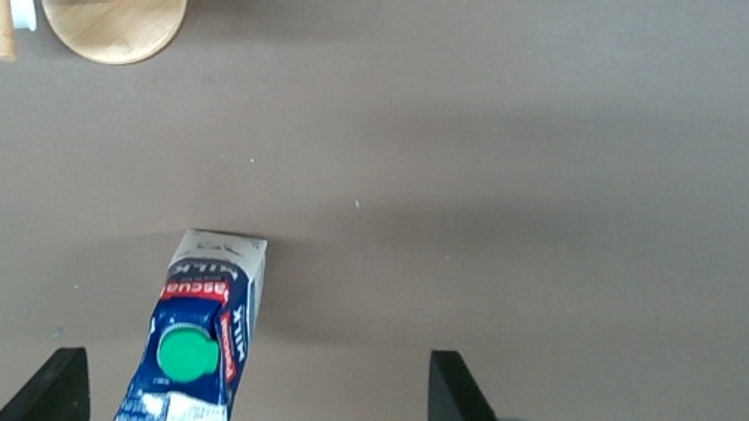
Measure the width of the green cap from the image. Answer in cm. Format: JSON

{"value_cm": 3.7}

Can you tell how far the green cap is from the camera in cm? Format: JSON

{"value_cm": 34.8}

